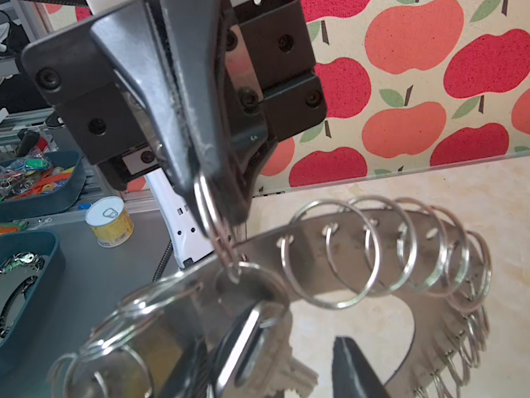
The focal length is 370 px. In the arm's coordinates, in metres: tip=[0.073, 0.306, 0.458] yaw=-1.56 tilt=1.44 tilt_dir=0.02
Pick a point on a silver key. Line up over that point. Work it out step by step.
Silver key: at (261, 370)
Spot straight below the gripper: (265, 358)
Gap right in the image: about -0.001 m
Gap up in the image: about -0.001 m
Image right, in the arm's axes = (cos(yaw), sin(yaw)) = (cos(-1.56), sin(-1.56)) = (0.011, -1.000)
Image up, in the arm's axes = (-sin(yaw), cos(yaw)) = (1.000, 0.011)
Move = gap right * image right + gap up * image up = -0.001 * (0.011, -1.000) + (-0.001) * (1.000, 0.011) = (-0.001, 0.001) m
New position = tip + move = (0.073, 0.306) + (-0.001, 0.001) = (0.072, 0.307) m
Distance to move = sqrt((-0.001)^2 + 0.001^2) = 0.001 m
Lined up before moving (within 0.02 m)? 0.001 < 0.02, so yes
